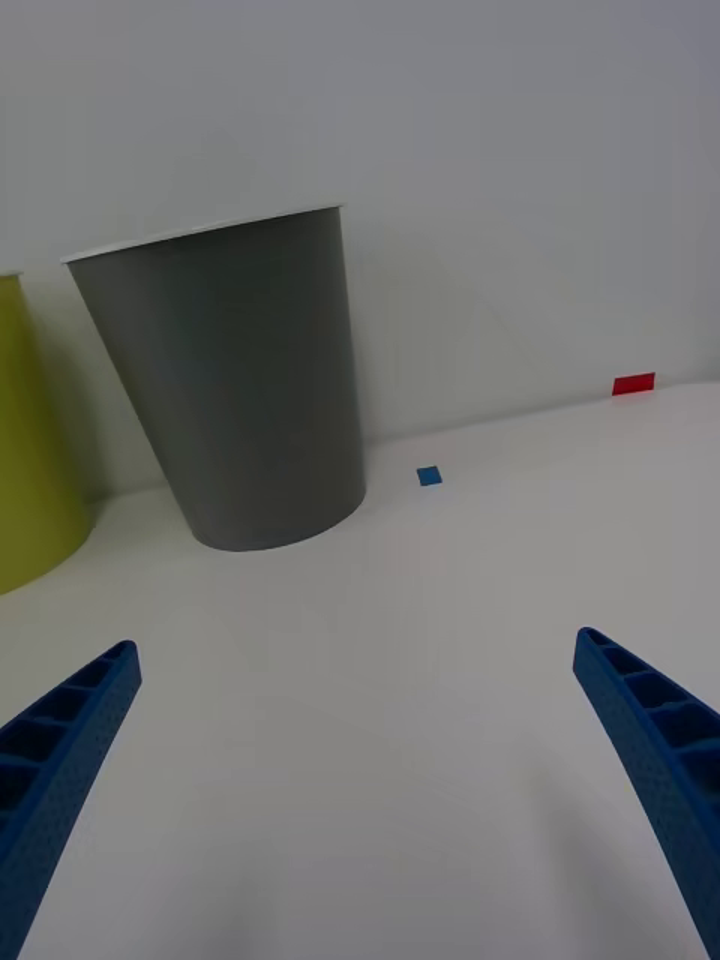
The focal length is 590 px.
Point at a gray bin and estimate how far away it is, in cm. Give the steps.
Position in the image: (243, 375)
Edge pixels: (202, 231), (265, 547)
Span in pixels = √((265 − 202)² + (547 − 231)²) = 322 px
Physical span ≈ 22.6 cm
Distance = focal length × physical span / span in pixels = 590 × 22.6 / 322 = 41.4 cm
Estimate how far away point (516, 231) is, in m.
0.543
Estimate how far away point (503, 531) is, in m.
0.414
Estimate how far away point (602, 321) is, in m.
0.587
